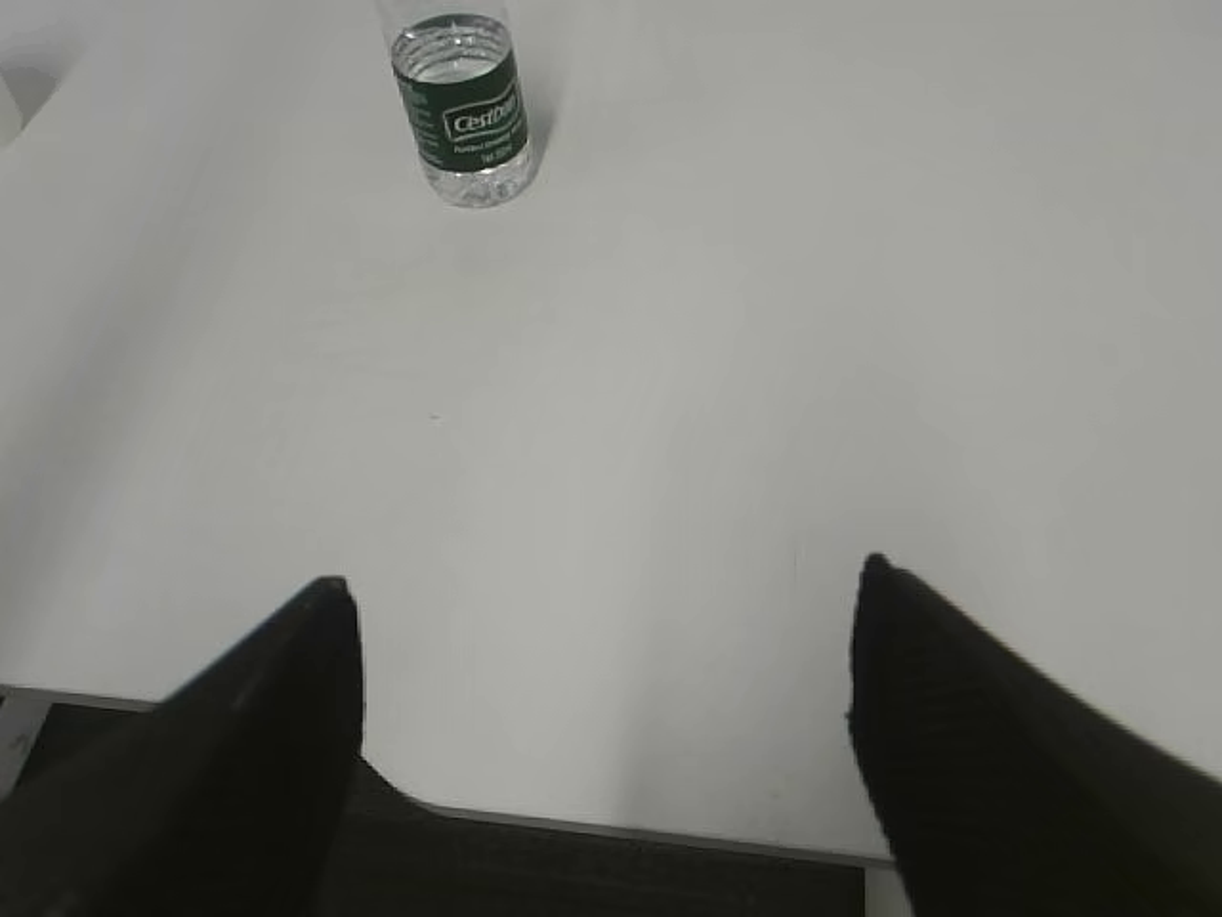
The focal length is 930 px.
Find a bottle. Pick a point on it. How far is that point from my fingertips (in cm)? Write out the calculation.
Where the fingertips would meet: at (606, 621), depth ≈ 12.1 cm
Bottle: at (459, 106), depth ≈ 44.4 cm
Forward = object depth − fingertip depth = 44.4 − 12.1 = 32.3 cm
Right of the fingertips ≈ -7.3 cm
Down from the fingertips ≈ -17.6 cm
Straight-line distance = √(forward² + right² + down²) = √(32.3² + (-7.3)² + (-17.6)²) = 37.5 cm
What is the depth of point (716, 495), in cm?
38.5
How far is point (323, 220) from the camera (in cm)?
49.8
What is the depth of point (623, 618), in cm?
35.7
